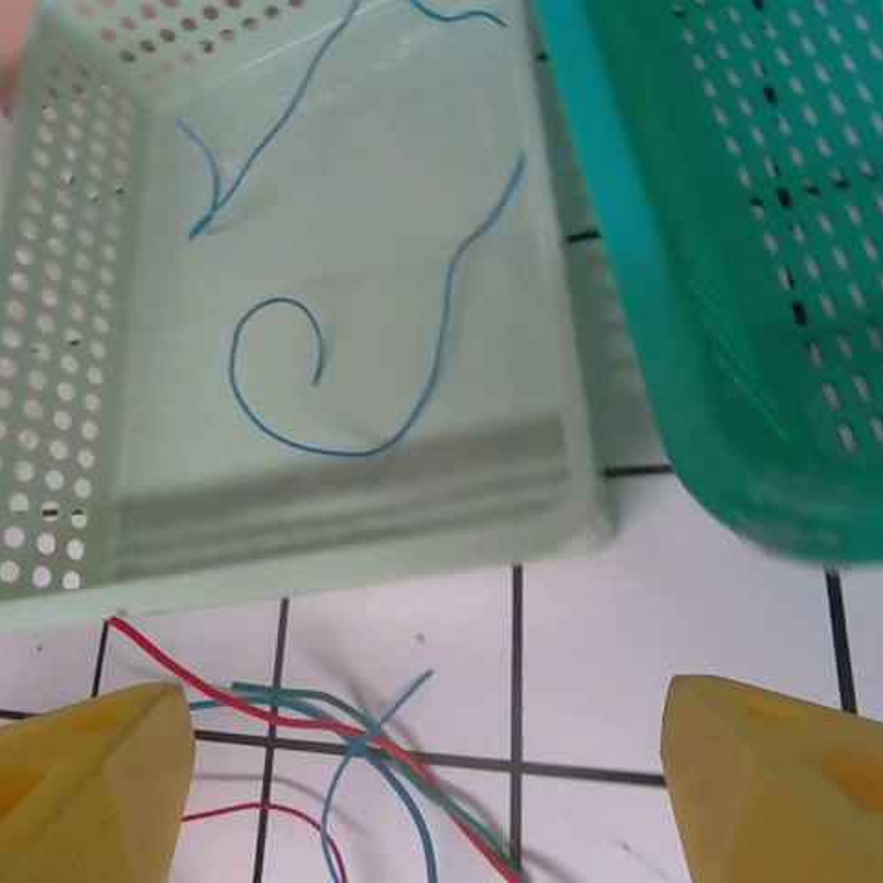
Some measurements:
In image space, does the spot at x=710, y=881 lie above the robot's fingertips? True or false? false
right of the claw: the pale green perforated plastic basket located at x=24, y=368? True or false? false
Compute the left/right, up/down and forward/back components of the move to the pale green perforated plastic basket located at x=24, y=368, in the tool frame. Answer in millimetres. left: 176 millimetres, down: 40 millimetres and forward: 239 millimetres
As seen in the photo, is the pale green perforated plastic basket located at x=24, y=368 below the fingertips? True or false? false
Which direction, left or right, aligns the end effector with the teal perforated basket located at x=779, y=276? right
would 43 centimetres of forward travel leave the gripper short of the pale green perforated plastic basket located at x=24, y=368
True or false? false
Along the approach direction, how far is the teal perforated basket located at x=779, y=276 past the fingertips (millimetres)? 185 millimetres
